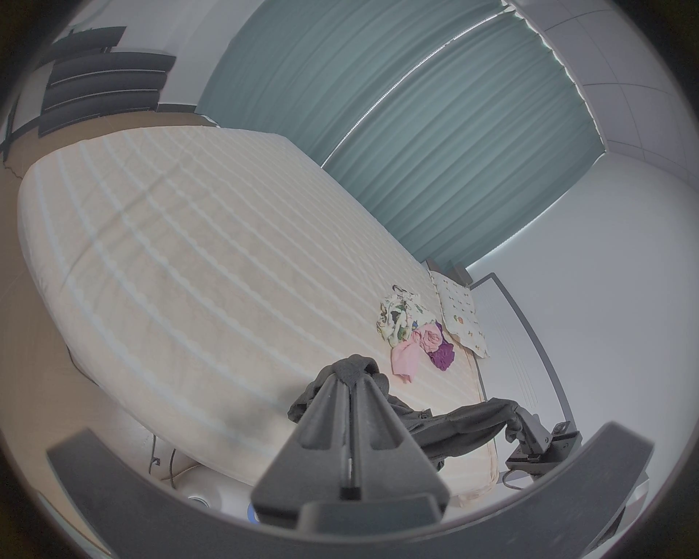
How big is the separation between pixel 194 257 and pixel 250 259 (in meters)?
0.122

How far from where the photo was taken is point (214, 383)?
217mm

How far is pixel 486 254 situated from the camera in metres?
1.633

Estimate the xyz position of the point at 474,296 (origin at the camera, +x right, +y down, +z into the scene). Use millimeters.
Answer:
(1070, 148, 1418)

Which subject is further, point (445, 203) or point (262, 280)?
point (445, 203)

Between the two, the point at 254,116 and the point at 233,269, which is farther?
the point at 254,116

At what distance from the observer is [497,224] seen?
4.820 ft

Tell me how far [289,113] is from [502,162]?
186.9 centimetres

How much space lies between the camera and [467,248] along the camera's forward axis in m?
1.687

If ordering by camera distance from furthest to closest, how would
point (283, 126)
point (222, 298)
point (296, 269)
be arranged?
point (283, 126), point (296, 269), point (222, 298)

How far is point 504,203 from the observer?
133.9cm

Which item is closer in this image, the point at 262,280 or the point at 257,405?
the point at 257,405

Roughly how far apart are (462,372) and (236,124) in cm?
269.8

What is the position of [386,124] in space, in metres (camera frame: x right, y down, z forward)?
(0.298, -1.217, 1.213)

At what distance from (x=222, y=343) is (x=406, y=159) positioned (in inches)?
65.91

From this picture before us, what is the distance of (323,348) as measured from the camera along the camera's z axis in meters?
0.399

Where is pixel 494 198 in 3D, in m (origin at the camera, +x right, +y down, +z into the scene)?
(1.309, -0.724, 1.341)

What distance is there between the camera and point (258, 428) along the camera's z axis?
21.9 centimetres

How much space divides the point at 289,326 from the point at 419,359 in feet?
1.711

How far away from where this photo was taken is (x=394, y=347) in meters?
0.556

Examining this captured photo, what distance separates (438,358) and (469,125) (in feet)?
5.541

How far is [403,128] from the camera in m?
1.203

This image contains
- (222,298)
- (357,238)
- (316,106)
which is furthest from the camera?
(316,106)
